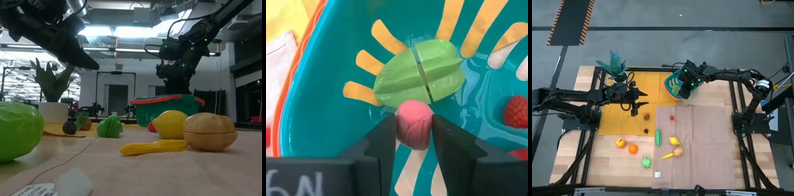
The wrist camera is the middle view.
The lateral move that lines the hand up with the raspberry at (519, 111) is 9.3 cm right.
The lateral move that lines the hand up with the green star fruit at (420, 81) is 0.9 cm right.
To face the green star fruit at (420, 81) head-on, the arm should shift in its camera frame up.
